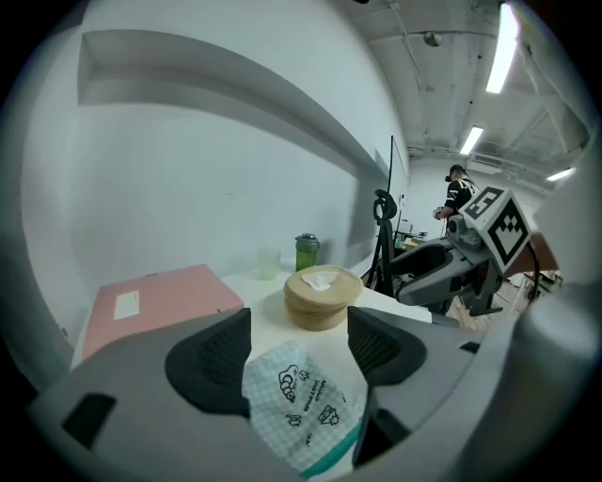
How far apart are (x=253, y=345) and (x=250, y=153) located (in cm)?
61.3

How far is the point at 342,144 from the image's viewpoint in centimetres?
85.2

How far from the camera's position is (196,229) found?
425mm

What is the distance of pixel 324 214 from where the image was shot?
93.9 centimetres

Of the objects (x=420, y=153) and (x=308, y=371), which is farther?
(x=420, y=153)

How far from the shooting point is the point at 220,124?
38.0cm

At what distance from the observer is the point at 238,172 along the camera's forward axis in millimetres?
484

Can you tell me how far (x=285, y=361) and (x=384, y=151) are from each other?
182.2 centimetres

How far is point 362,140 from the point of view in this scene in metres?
0.82

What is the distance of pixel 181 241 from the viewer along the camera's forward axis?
1.293 ft

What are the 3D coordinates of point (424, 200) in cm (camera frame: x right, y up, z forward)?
(365.0, 111.0, 326.4)

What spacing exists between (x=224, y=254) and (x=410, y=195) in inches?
192.46

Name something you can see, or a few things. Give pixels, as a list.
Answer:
- pouch [306,402]

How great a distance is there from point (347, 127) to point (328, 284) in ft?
2.73

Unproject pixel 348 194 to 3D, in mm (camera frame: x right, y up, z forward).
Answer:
(418, 380, 1138)

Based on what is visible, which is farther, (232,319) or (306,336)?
(306,336)

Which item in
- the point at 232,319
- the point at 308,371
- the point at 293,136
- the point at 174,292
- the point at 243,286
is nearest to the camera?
the point at 232,319

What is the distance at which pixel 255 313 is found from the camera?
320 millimetres
